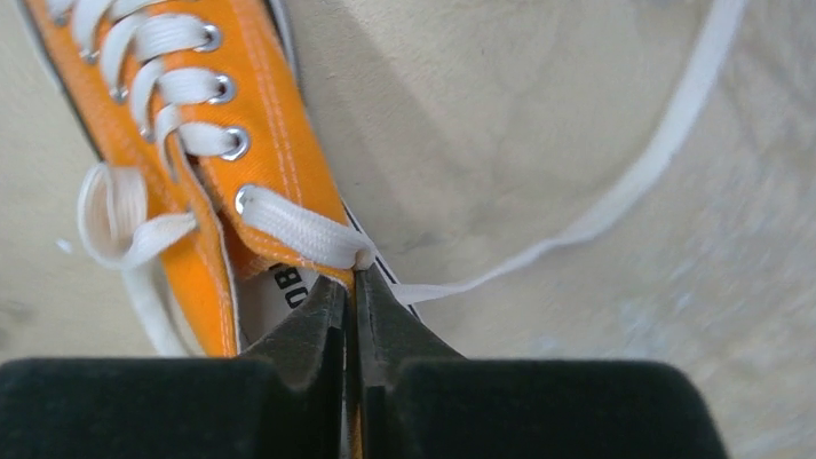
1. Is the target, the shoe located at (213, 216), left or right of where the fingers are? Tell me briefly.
From what I can see, left.
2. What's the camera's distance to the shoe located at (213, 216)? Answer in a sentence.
The shoe located at (213, 216) sits about 5.4 inches away.
